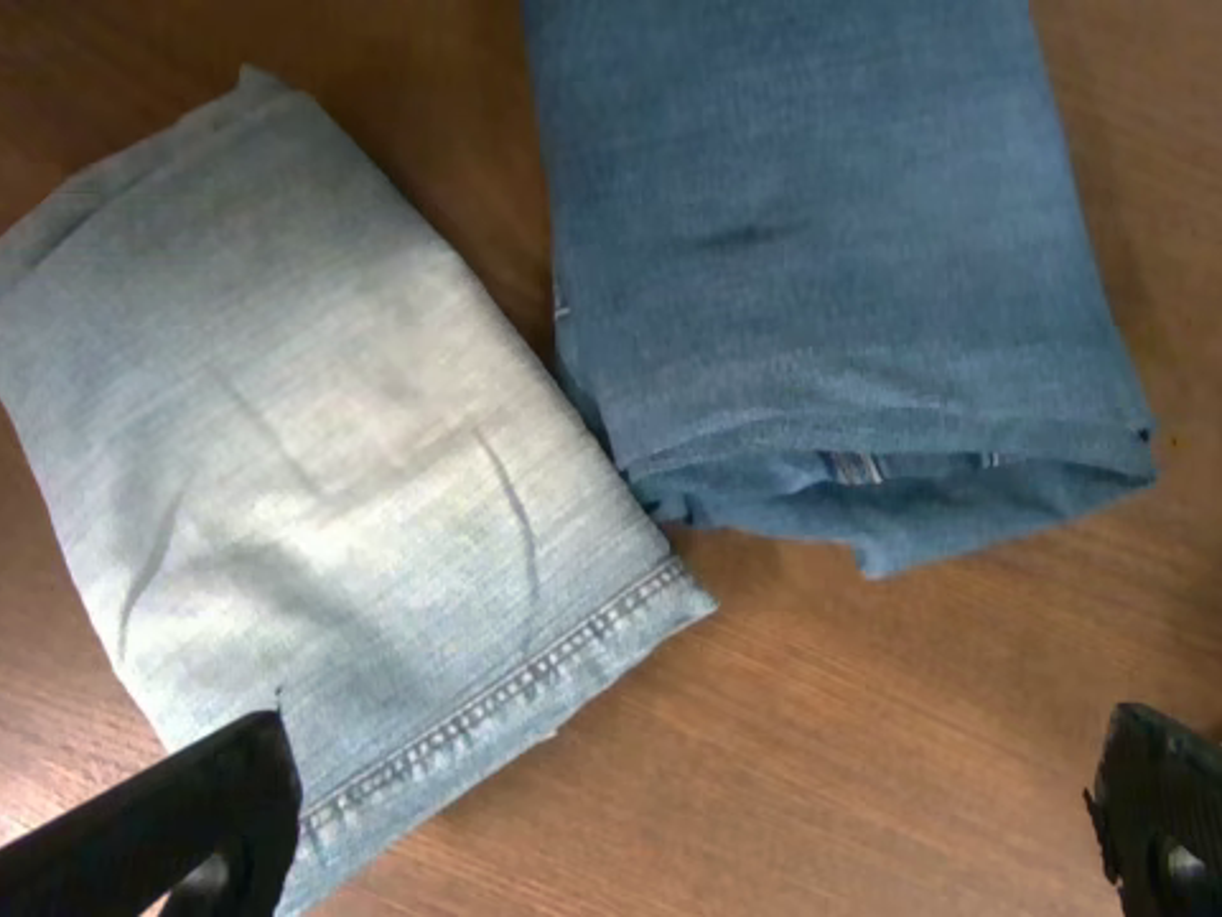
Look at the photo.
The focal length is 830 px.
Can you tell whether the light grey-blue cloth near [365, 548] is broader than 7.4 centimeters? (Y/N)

Y

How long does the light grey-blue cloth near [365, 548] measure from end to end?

I'd guess 24.1 centimeters.

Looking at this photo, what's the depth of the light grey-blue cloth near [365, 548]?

26.5 centimeters or so.

